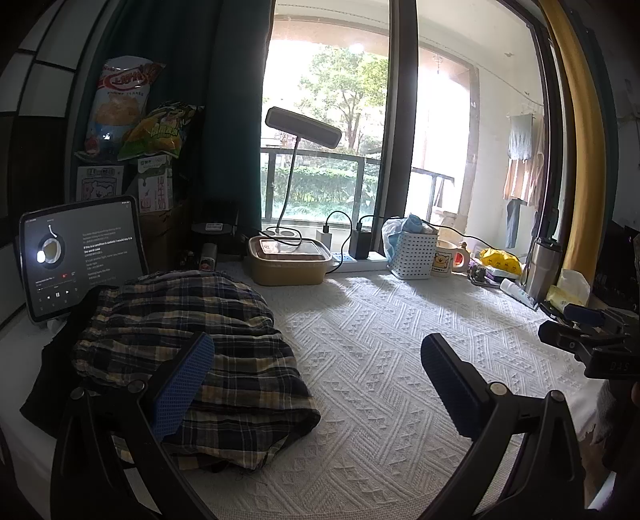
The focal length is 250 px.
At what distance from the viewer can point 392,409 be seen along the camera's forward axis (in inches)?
8.68

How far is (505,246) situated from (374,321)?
2.055 m

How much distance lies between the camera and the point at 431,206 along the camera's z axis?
86.38 inches

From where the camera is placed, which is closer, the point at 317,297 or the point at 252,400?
the point at 252,400

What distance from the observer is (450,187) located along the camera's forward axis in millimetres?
2133

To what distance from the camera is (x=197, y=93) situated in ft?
1.318

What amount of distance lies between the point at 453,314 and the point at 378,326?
0.557 ft

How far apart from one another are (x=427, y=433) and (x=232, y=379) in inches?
7.76

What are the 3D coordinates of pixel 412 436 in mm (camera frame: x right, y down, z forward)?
(93, 169, 185)

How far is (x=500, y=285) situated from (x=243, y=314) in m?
0.610

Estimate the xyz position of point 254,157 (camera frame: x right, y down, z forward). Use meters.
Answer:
(-0.131, -0.222, 0.463)

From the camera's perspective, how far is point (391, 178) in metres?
0.617

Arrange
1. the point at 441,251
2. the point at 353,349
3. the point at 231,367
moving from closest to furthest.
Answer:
the point at 231,367 → the point at 353,349 → the point at 441,251

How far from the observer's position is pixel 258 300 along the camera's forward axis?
1.039 ft

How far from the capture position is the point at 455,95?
5.613 ft

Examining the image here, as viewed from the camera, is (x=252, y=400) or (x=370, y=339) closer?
(x=252, y=400)

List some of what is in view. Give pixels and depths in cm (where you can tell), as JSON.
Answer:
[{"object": "lit tablet", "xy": [82, 256]}, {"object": "plaid pants", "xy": [235, 327], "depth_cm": 24.8}, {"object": "white textured cloth", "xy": [400, 352], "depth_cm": 31.4}]

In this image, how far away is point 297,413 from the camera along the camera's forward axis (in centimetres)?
18.3
